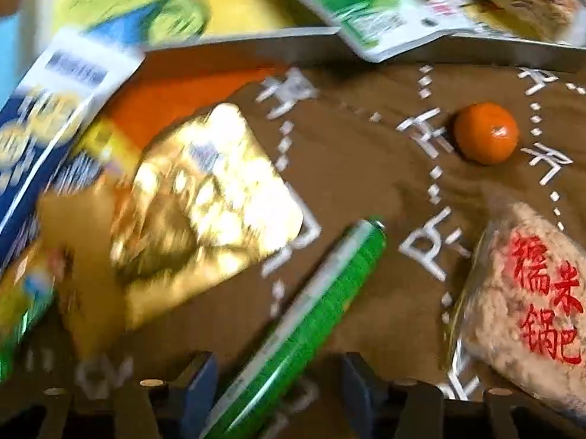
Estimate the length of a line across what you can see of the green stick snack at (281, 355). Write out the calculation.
Real span ≈ 1.6 cm
Edge pixels: (264, 342), (302, 372)
Span in the image = sqrt((302 - 264)^2 + (372 - 342)^2) = 48 px
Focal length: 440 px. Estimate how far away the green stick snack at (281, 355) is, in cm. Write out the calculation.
Depth = focal length * real span / span in the image = 440 * 1.6 / 48 = 14.7 cm
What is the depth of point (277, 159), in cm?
18.2
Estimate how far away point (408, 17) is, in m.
0.180
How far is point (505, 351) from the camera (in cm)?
14.7
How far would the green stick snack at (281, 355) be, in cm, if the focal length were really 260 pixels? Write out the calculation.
Depth = focal length * real span / span in the image = 260 * 1.6 / 48 = 8.7 cm
